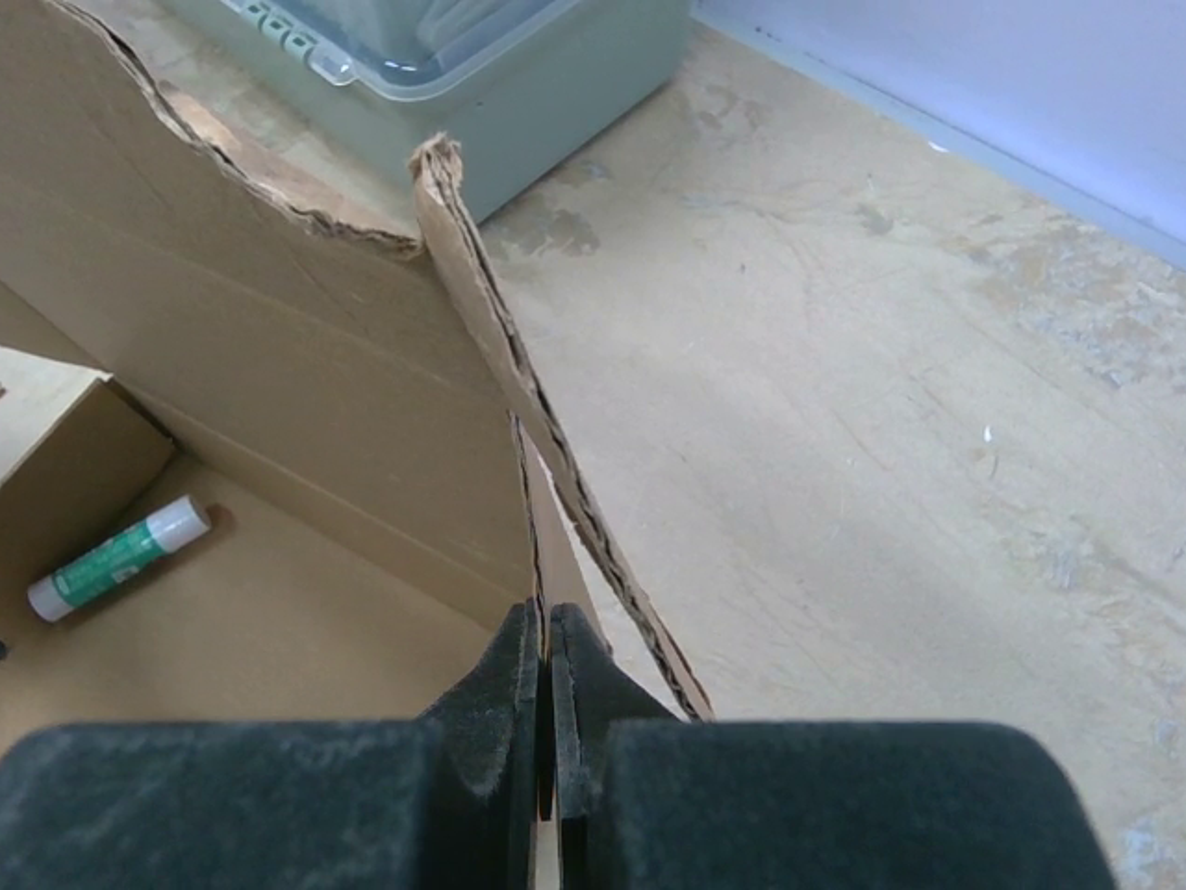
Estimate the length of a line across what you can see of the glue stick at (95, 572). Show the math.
Physical size: about 8.5 cm
Edges: (33, 609), (201, 510)
Size in pixels = sqrt((201 - 33)^2 + (609 - 510)^2) = 195 px
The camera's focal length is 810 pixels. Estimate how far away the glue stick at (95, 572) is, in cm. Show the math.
Depth = focal length * physical size / size in pixels = 810 * 8.5 / 195 = 35.3 cm
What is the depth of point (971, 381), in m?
0.382
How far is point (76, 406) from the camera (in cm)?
34.8
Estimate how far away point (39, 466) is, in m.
0.345
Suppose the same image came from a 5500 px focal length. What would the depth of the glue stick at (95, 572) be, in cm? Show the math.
Depth = focal length * physical size / size in pixels = 5500 * 8.5 / 195 = 239.7 cm
